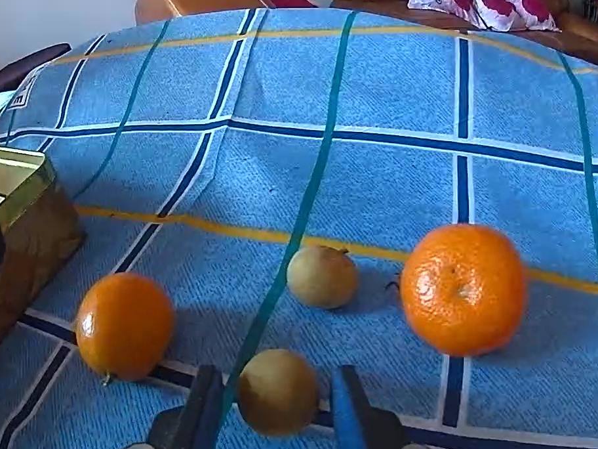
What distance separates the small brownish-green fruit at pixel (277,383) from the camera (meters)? 0.113m from the camera.
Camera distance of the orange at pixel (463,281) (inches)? The depth is 4.6in.
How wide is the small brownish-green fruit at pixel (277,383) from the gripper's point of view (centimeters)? Looks like 2.4cm.
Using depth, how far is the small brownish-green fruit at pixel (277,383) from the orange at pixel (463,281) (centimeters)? Somewhere around 6.5cm.
